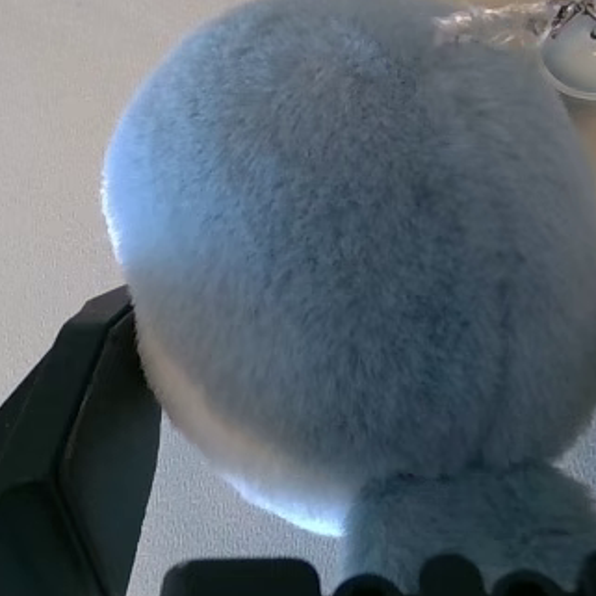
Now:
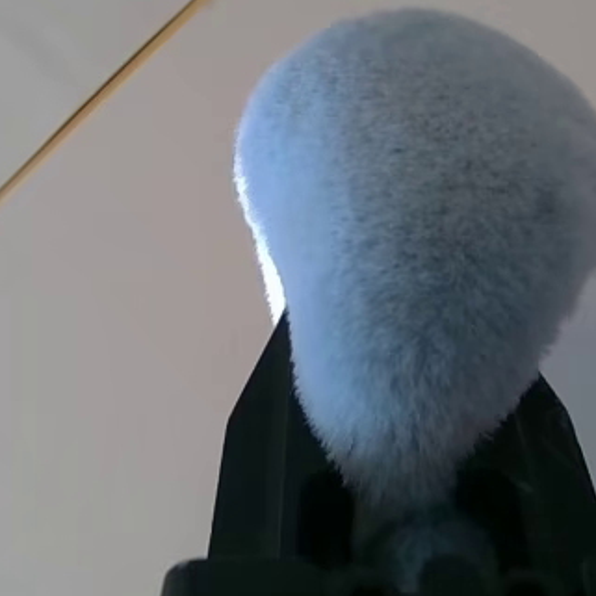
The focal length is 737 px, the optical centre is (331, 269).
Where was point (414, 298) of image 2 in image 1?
moved
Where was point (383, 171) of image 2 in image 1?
moved
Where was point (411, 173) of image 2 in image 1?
moved
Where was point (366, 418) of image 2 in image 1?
moved
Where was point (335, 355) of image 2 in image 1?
moved
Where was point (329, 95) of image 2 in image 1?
moved
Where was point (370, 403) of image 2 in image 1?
moved
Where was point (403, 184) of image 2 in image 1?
moved
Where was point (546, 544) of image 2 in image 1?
on the gripper
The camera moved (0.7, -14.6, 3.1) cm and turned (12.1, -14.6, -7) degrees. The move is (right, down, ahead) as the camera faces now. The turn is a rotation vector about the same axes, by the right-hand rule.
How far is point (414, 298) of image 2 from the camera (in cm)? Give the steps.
Same point in image 1: it moved, so can't triangulate
Depth ~ 8.6 cm
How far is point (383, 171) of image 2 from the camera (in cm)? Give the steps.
Same point in image 1: it moved, so can't triangulate
Depth ~ 9.0 cm
